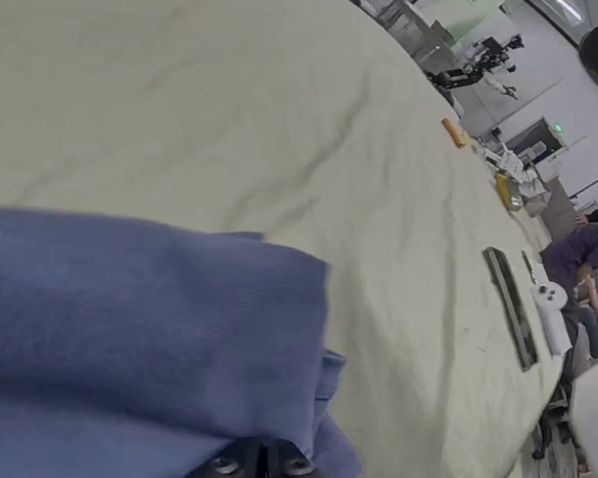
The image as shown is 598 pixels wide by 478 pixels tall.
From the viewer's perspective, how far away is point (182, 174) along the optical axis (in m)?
0.158

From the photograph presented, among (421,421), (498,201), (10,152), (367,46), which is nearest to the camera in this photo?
(10,152)

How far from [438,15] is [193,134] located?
19.244 feet

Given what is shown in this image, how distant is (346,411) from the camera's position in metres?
0.159

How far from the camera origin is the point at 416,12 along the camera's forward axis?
4.218 metres

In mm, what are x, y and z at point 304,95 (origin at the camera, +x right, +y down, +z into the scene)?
(6, -123, 289)

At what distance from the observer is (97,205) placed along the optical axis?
0.123 metres

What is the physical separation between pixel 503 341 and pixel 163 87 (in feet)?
1.262

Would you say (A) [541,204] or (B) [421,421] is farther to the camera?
(A) [541,204]

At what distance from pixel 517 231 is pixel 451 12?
524.1 centimetres

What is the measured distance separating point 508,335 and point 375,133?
0.869 ft

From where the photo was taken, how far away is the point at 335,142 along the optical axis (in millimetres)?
278

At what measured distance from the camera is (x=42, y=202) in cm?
10.8

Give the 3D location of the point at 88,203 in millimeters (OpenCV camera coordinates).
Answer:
(-80, -16, 121)

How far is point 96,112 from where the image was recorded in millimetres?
143

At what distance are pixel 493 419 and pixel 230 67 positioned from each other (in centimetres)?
35.3

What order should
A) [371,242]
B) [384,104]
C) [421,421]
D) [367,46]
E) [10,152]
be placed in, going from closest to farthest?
[10,152] < [421,421] < [371,242] < [384,104] < [367,46]

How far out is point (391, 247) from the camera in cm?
25.6

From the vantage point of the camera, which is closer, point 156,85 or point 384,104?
point 156,85

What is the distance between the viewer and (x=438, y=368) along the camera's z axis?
0.224m

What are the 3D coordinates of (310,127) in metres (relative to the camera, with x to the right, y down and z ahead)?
(0.010, -0.085, 0.264)

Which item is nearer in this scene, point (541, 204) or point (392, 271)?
point (392, 271)

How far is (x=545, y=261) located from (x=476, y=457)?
6.586ft
